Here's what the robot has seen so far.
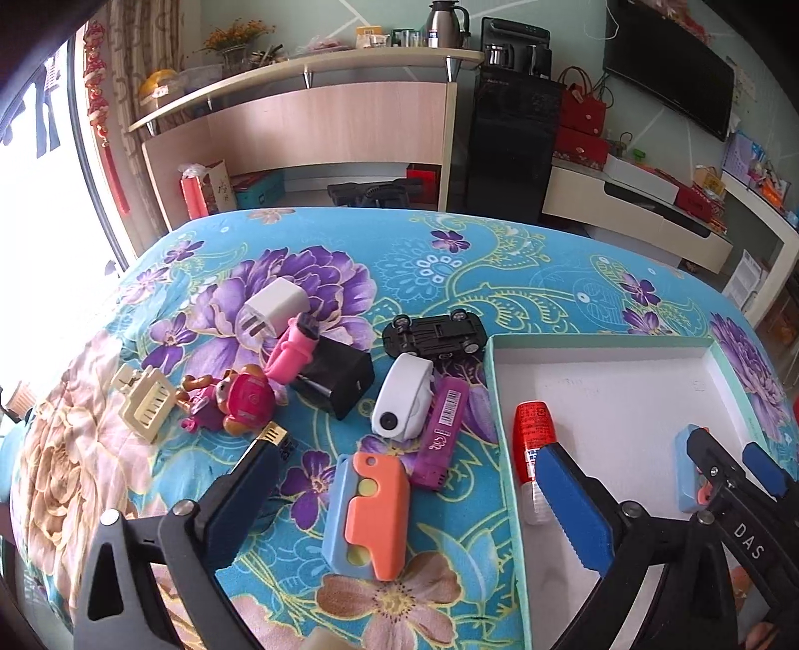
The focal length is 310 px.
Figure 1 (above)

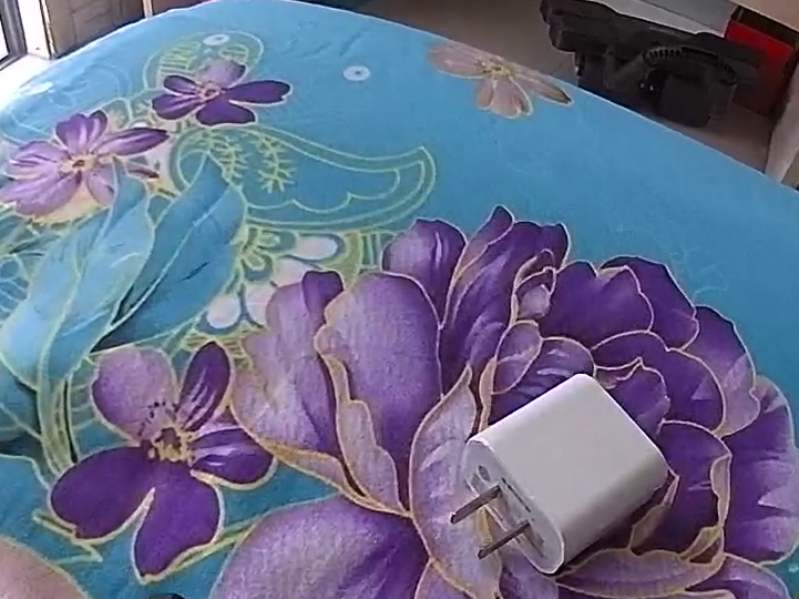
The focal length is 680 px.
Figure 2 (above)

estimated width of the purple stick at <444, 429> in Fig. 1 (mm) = 21
